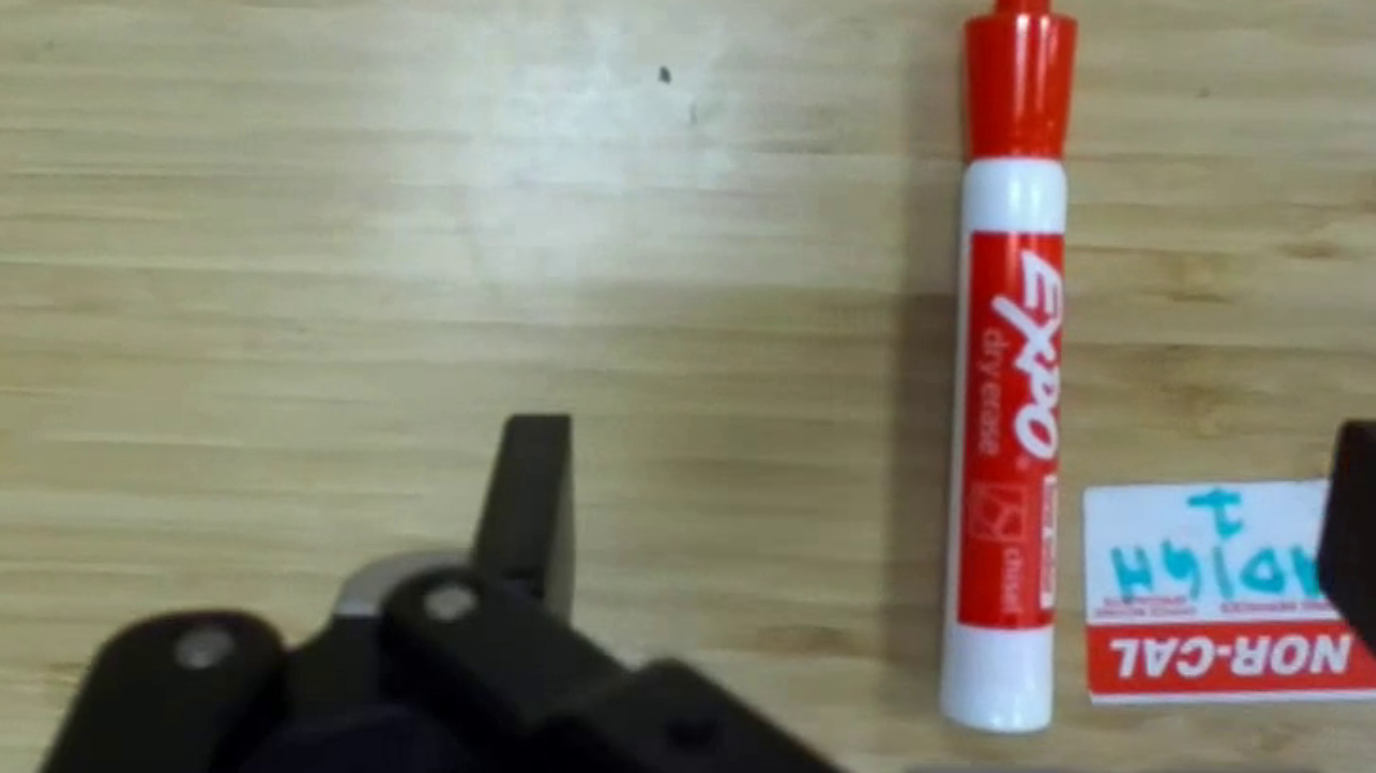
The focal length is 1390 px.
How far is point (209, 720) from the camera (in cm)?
9.8
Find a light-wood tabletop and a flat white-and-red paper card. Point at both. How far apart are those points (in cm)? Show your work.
Light-wood tabletop: at (52, 275), depth ≈ 24.4 cm
Flat white-and-red paper card: at (1221, 597), depth ≈ 23.9 cm
Difference in the image plane ≈ 21.1 cm
Depth difference = 24.4 − 23.9 = 0.5 cm
Straight-line distance = √(difference in the image plane² + depth difference²) = √(21.1² + 0.5²) = 21.1 cm
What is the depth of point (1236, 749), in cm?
24.1
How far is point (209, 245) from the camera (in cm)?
24.3
